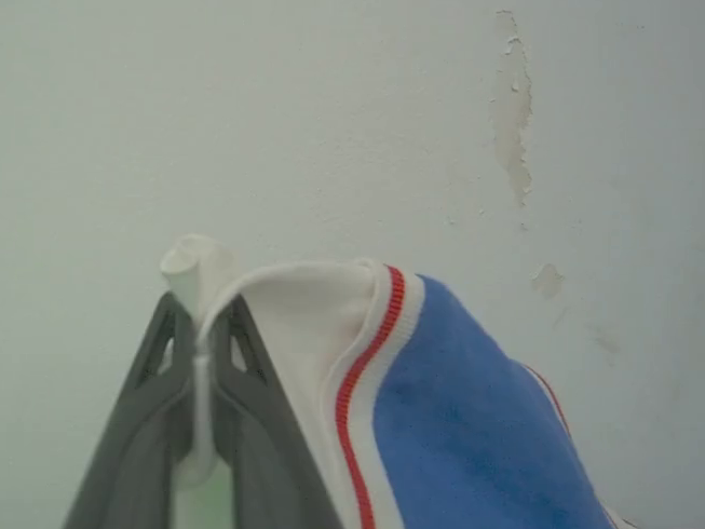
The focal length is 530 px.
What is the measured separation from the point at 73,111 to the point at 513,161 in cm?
17.9

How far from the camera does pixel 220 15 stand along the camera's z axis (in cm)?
18.2

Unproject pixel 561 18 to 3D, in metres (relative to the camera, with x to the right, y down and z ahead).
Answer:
(0.089, -0.107, 0.251)

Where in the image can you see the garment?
[482,468]

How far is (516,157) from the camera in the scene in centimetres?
24.5

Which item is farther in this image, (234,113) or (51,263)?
(234,113)

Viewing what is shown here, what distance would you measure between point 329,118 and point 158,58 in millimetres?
68

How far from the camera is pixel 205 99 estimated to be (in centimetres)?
18.0

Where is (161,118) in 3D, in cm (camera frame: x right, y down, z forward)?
(-6.5, -5.1, 17.3)

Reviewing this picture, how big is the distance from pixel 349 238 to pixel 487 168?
72 mm

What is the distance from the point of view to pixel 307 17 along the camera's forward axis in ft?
0.65

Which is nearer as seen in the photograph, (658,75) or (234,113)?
(234,113)

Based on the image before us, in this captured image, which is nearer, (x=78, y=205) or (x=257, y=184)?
(x=78, y=205)

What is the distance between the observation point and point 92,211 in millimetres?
164

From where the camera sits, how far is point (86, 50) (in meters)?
0.16

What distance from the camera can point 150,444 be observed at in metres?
0.07

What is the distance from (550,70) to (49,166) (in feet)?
0.69

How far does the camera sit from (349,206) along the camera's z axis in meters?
0.21
